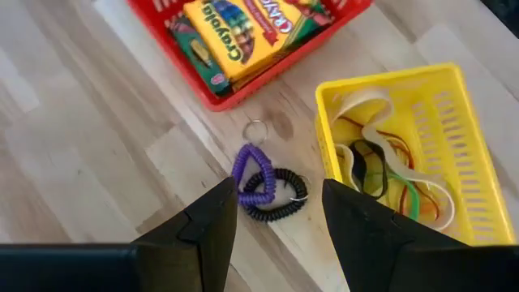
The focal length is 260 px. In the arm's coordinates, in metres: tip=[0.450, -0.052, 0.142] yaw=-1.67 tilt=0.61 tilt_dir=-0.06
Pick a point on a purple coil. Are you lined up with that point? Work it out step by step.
Purple coil: at (249, 199)
Where the gripper would land, going straight down: (277, 205)
Gap right in the picture ≈ -0.021 m
Gap up in the picture ≈ 0.004 m
Picture right, in the arm's axes = (cos(yaw), sin(yaw)) = (cos(-1.67), sin(-1.67)) = (-0.099, -0.995)
Picture up, in the arm's axes = (-sin(yaw), cos(yaw)) = (0.995, -0.099)
Move = gap right * picture right + gap up * picture up = -0.021 * (-0.099, -0.995) + 0.004 * (0.995, -0.099) = (0.006, 0.020) m
New position = tip + move = (0.450, -0.052) + (0.006, 0.020) = (0.456, -0.032) m
Distance to move = sqrt(0.006^2 + 0.020^2) = 0.021 m
Lined up (within 0.02 m)? 0.021 >= 0.02, so no
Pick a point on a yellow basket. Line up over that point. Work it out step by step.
Yellow basket: at (433, 120)
Where the gripper would land, going straight down: (277, 205)
Gap right in the picture ≈ 0.133 m
Gap up in the picture ≈ 0.068 m
Picture right, in the arm's axes = (cos(yaw), sin(yaw)) = (cos(-1.67), sin(-1.67)) = (-0.099, -0.995)
Picture up, in the arm's axes = (-sin(yaw), cos(yaw)) = (0.995, -0.099)
Move = gap right * picture right + gap up * picture up = 0.133 * (-0.099, -0.995) + 0.068 * (0.995, -0.099) = (0.054, -0.139) m
New position = tip + move = (0.450, -0.052) + (0.054, -0.139) = (0.504, -0.191) m
Distance to move = sqrt(0.054^2 + (-0.139)^2) = 0.149 m
Lined up to begin with (within 0.02 m)? 0.149 >= 0.02, so no
